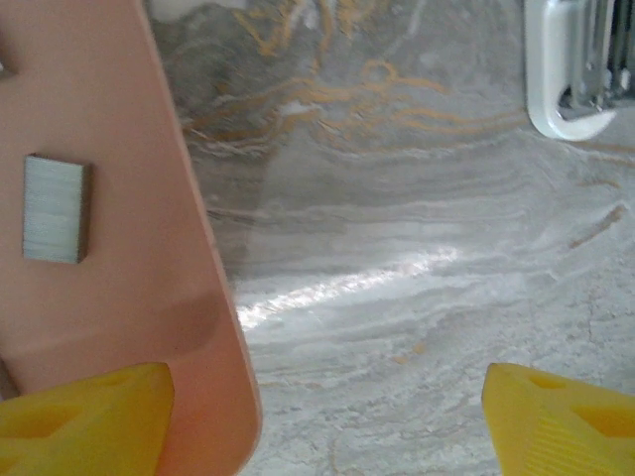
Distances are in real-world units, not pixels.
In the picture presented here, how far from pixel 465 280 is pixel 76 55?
127 millimetres

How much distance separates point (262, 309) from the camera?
0.393 feet

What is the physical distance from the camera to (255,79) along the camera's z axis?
98mm

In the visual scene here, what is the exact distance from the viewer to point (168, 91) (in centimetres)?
9.3

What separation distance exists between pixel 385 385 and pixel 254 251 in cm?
7.0

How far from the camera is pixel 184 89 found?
9.6cm

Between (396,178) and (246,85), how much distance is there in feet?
0.162

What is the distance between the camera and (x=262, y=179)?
0.106 m

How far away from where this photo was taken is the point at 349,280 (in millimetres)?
123

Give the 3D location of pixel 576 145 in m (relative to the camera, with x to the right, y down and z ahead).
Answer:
(0.083, -0.030, 0.125)

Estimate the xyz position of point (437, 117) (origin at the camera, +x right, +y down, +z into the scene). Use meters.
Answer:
(0.033, -0.035, 0.112)

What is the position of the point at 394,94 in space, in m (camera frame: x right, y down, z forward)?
(0.020, -0.040, 0.107)

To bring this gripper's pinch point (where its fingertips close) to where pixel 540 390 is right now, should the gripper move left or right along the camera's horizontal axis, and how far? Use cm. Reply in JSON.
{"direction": "right", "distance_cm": 4.0}

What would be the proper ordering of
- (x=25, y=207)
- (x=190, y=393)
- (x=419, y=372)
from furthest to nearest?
1. (x=419, y=372)
2. (x=190, y=393)
3. (x=25, y=207)

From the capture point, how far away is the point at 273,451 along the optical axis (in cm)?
13.8

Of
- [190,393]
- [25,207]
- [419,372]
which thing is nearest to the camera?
[25,207]

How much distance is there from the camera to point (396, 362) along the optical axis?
13.7 cm

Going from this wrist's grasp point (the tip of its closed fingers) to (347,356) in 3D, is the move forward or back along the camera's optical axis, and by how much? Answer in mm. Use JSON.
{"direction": "forward", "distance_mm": 39}

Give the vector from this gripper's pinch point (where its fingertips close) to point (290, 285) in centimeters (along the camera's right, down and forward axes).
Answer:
(-1.1, -2.1, 2.6)

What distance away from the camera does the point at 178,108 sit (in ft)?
0.317

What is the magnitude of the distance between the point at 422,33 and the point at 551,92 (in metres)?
0.041

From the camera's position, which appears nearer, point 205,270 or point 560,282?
point 205,270

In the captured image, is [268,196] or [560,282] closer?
[268,196]

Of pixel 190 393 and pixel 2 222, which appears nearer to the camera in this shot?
pixel 2 222

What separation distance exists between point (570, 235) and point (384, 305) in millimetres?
71

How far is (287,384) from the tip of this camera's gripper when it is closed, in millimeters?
42

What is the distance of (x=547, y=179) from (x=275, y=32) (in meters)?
0.096
